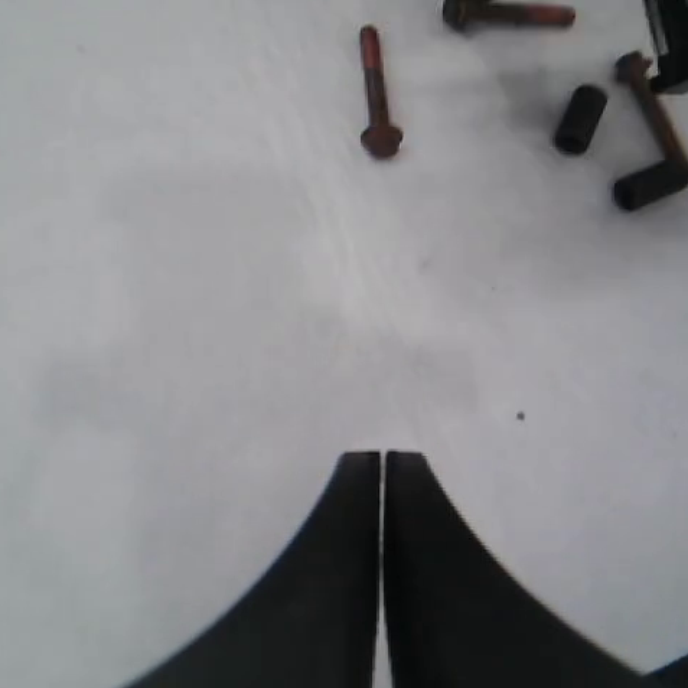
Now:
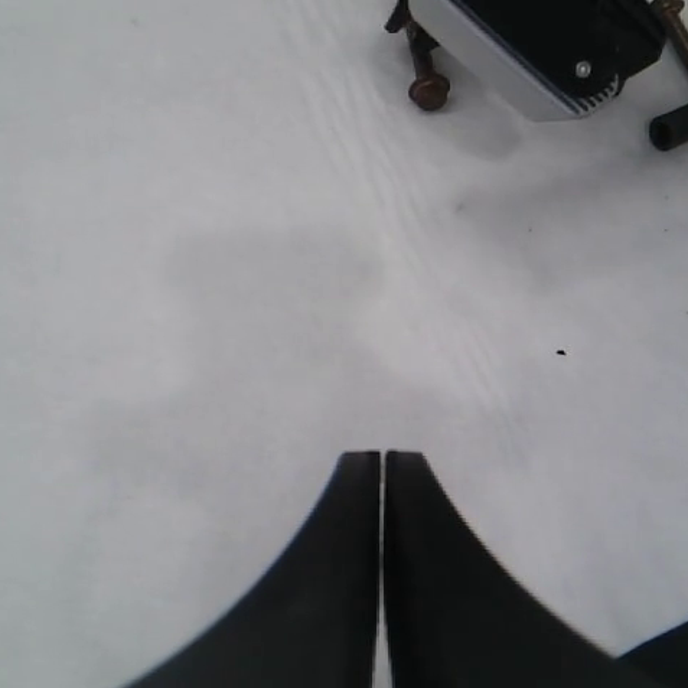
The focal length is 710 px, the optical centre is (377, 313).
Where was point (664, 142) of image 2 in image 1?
[627, 202]
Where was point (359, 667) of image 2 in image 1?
on the gripper
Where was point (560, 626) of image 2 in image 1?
on the gripper
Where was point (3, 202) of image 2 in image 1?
out of view
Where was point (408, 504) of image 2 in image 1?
on the gripper
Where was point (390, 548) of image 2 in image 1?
on the gripper
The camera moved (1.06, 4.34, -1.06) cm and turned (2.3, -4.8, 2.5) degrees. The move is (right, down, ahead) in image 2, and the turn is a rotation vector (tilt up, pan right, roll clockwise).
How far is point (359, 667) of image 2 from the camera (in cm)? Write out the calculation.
In image 1: it moves with the camera, so can't triangulate
Depth by eye: about 6.6 cm
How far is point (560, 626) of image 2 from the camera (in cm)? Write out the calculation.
In image 1: it moves with the camera, so can't triangulate
Depth by eye: about 7.0 cm
